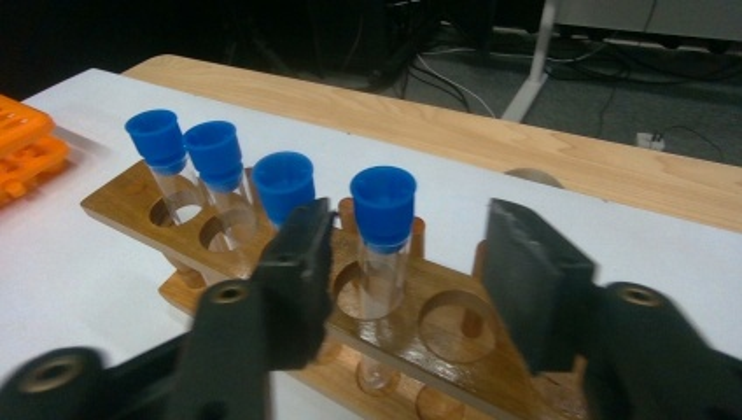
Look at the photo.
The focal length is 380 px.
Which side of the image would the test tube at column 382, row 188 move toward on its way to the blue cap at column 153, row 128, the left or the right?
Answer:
left
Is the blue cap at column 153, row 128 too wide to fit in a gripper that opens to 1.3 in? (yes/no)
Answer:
No.
